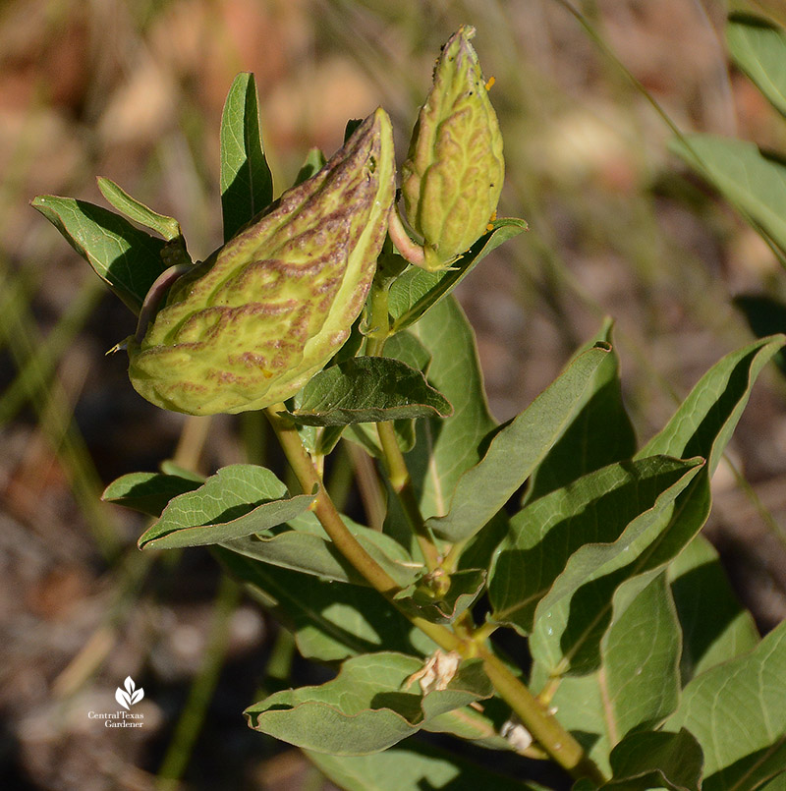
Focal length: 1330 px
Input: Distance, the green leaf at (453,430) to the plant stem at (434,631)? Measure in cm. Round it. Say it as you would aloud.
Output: seven centimetres
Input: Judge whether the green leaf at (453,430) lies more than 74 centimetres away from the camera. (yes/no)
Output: no
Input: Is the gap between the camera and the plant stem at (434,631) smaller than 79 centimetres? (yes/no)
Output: yes
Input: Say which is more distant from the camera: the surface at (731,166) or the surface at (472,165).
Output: the surface at (731,166)
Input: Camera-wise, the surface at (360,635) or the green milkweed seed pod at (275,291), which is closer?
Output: the green milkweed seed pod at (275,291)
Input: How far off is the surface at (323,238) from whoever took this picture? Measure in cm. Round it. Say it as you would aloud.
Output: twenty-six centimetres
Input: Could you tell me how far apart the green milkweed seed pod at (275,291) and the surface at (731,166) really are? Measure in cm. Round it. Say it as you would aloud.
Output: seventeen centimetres
